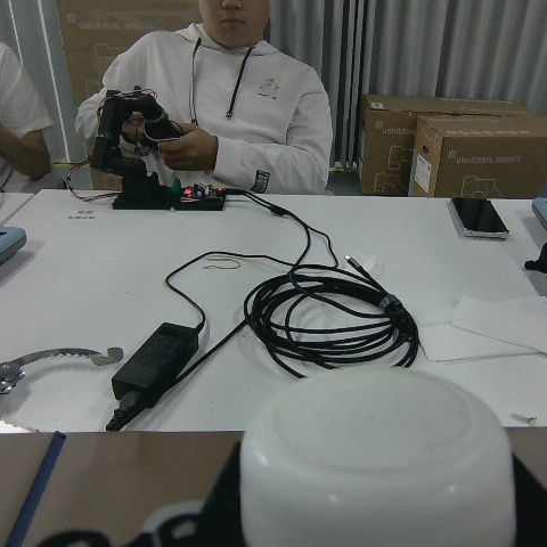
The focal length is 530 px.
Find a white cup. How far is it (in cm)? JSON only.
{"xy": [362, 458], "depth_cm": 10.3}
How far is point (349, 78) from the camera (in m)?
3.066
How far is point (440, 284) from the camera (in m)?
0.782
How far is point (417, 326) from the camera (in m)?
0.685
